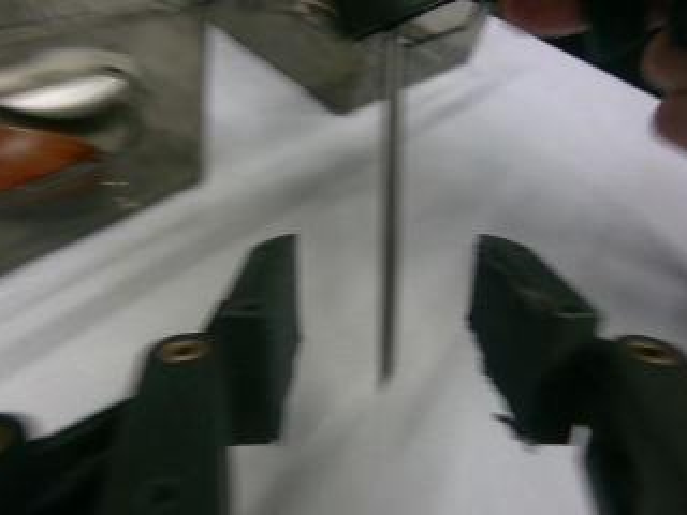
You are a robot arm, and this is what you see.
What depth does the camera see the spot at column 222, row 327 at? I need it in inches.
2.9 in from the camera.
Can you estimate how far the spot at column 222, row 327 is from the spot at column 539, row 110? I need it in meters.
I get 0.308 m.
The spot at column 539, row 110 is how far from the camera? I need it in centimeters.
Estimated at 31.7 cm.
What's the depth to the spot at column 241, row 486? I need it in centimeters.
Roughly 13.0 cm.
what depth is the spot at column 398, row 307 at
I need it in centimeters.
The depth is 18.2 cm.
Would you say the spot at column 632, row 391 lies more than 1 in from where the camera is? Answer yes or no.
yes
